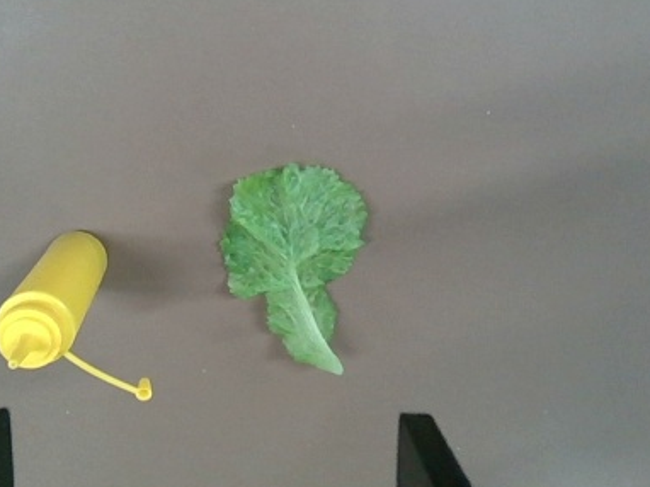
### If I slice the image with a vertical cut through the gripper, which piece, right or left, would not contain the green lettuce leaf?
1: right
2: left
2: left

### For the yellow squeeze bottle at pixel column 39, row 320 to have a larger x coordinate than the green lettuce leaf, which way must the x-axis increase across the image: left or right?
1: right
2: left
2: left

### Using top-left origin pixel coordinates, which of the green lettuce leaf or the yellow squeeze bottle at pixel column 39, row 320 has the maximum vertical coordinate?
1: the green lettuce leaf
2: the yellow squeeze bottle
2: the yellow squeeze bottle

